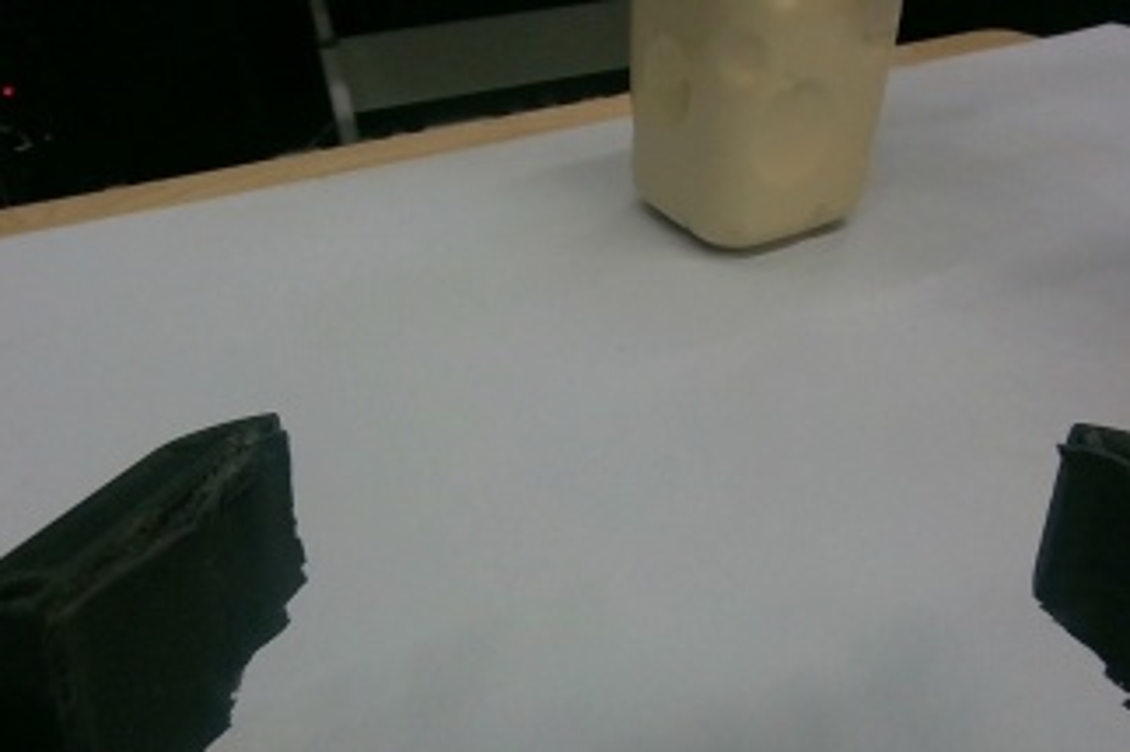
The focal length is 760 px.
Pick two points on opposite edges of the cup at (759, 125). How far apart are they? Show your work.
True size ≈ 9.7 cm
Endpoints: (634, 125), (876, 125)
Size in pixels = 876 - 634 = 242 px
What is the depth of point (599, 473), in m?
0.217
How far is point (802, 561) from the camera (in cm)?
19.1
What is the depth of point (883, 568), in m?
0.190
